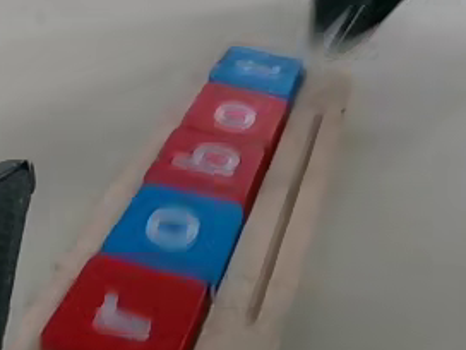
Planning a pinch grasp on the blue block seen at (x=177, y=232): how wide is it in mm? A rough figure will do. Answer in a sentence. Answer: A gripper closing on the blue block seen at (x=177, y=232) needs an opening of about 31 millimeters.
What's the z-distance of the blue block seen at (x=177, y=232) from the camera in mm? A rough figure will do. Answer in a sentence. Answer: Looking through the camera, the blue block seen at (x=177, y=232) is about 179 millimeters away.
